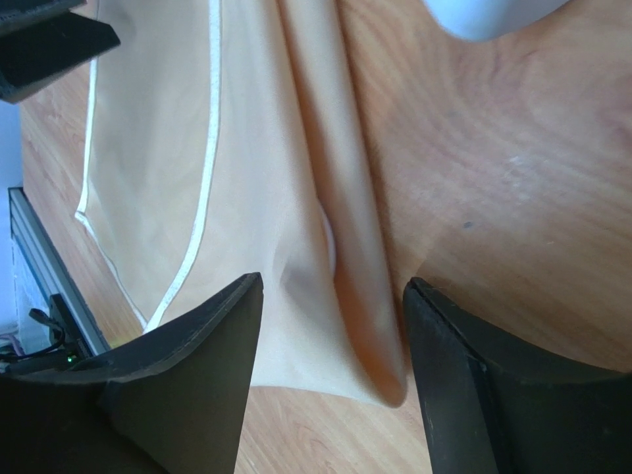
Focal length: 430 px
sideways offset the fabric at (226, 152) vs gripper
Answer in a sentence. The lateral move that lines the hand up with the fabric is 0.056 m to the left.
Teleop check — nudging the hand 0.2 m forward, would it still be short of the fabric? No
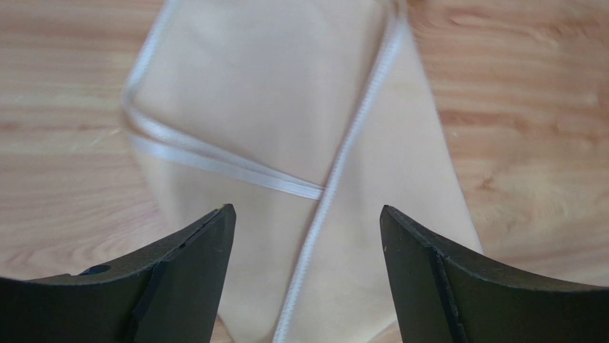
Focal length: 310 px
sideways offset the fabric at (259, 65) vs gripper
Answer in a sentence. The lateral move that lines the hand up with the fabric is 0.037 m to the left.
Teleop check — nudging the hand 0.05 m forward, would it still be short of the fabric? Yes
